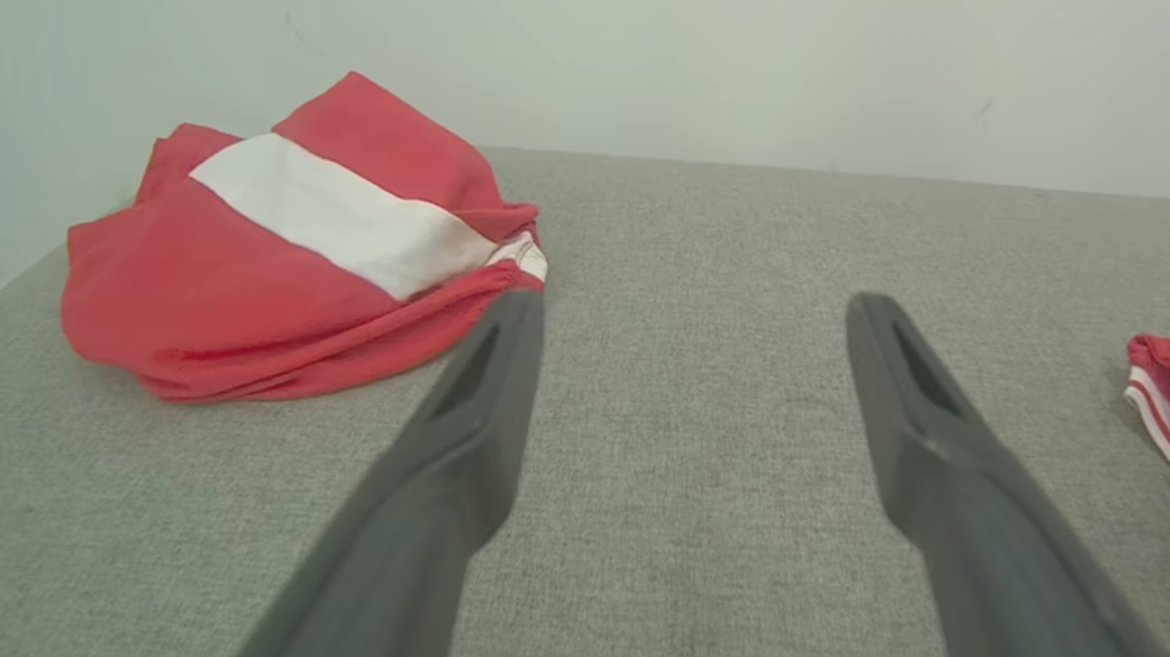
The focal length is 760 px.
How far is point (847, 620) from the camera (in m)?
0.21
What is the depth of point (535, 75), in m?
0.65
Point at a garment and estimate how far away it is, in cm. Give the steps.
Pixel: (314, 247)
Edge pixels: (63, 318), (497, 185)
Apparent size = sqrt((497 - 63)**2 + (318 - 185)**2) = 454 px
Actual size ~ 17.4 cm
Distance from the camera = focal length * actual size / apparent size = 760 * 17.4 / 454 = 29.1 cm
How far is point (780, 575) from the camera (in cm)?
22.3
